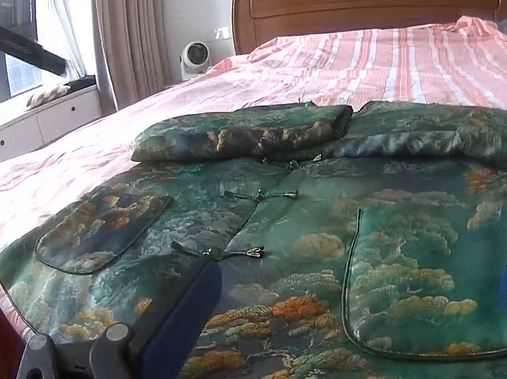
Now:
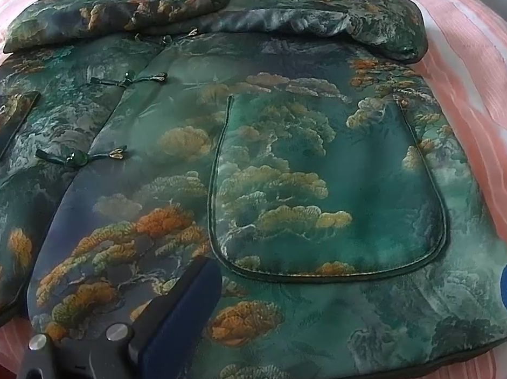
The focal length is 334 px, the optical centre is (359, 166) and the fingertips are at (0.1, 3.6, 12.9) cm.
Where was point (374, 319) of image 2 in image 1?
out of view
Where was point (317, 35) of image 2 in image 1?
[432, 155]
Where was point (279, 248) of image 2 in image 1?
[409, 331]
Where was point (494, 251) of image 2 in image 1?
out of view
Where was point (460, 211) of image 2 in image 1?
out of view
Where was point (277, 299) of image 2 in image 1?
[405, 375]
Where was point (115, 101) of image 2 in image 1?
[249, 211]
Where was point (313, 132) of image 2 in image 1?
[437, 235]
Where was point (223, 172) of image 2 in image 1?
[356, 270]
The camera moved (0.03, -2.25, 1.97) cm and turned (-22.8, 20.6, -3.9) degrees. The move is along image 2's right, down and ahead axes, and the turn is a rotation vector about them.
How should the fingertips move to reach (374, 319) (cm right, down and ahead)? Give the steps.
Same point in image 1: out of view, so can't triangulate
Depth by eye ≈ 14.5 cm
Right of the camera ≈ 0.7 cm
Down from the camera ≈ 7.2 cm
From the fingertips = (right, down, depth) − fingertips = (0.7, 7.2, 14.5) − (0.1, 3.6, 12.9) = (0.6, 3.6, 1.6) cm
Between the fingers? no
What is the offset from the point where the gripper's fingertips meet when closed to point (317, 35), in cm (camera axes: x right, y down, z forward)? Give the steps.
Same point in image 1: (432, 155)
Lens distortion: too large to triangulate
Depth by eye ≈ 31.9 cm
Right of the camera ≈ -4.3 cm
Down from the camera ≈ -13.3 cm
From the fingertips = (right, down, depth) − fingertips = (-4.3, -13.3, 31.9) − (0.1, 3.6, 12.9) = (-4.4, -16.9, 19.0) cm
Between the fingers? no
